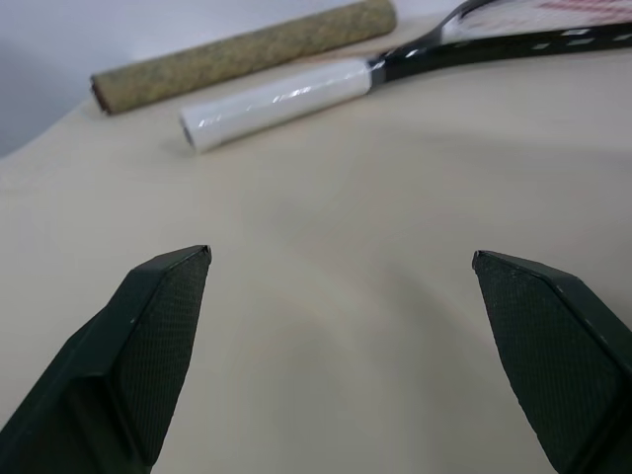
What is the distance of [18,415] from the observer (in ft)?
0.171

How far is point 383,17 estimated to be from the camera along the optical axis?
0.481m

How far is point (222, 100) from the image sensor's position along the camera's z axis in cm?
28.3

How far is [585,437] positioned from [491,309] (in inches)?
1.38

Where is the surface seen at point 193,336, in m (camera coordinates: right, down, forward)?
(-0.027, 0.022, 0.087)

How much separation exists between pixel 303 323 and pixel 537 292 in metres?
0.078

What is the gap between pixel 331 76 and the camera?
29.3cm

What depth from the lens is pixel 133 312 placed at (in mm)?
65

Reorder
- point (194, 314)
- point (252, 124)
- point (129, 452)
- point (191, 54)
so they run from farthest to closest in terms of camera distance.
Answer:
point (191, 54)
point (252, 124)
point (194, 314)
point (129, 452)

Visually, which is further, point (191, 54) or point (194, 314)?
point (191, 54)

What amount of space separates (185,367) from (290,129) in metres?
0.249

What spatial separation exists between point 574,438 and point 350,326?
0.074 meters

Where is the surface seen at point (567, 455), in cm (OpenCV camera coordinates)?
(4.3, 3.7, 6.5)

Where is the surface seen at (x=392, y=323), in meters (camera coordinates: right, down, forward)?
(0.025, 0.028, 0.127)

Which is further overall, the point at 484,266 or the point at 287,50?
the point at 287,50

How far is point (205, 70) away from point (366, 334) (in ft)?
1.289

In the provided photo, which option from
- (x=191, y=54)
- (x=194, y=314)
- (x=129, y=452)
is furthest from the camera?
(x=191, y=54)

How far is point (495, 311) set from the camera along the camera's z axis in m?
0.091

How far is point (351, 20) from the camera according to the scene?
469 millimetres

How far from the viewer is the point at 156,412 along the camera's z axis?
6.8 cm

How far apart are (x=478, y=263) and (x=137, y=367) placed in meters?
0.082

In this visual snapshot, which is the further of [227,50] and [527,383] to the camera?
[227,50]

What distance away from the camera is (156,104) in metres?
0.454
